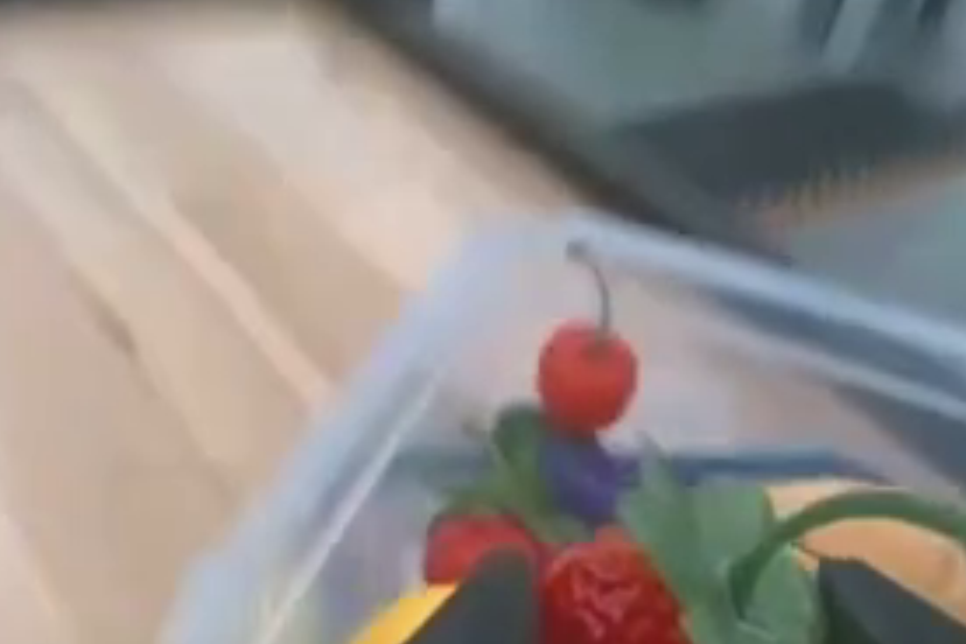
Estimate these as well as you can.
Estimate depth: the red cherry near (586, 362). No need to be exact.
About 11 inches from the camera.

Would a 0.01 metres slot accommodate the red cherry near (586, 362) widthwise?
no

